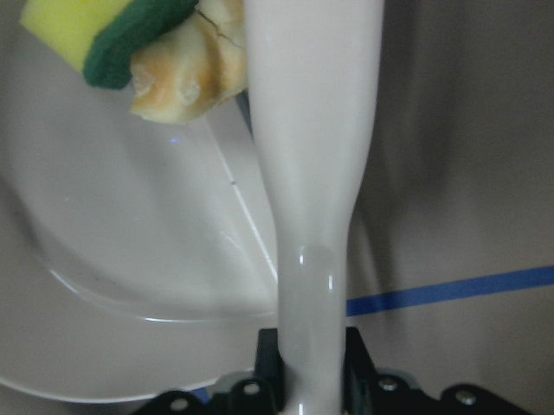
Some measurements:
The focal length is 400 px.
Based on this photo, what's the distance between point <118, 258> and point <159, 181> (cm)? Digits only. 5.4
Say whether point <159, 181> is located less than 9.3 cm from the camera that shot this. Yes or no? No.
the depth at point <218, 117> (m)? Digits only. 0.182
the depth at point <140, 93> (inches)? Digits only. 5.8
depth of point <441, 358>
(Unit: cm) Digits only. 20.7
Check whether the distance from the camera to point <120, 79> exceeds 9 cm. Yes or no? Yes.
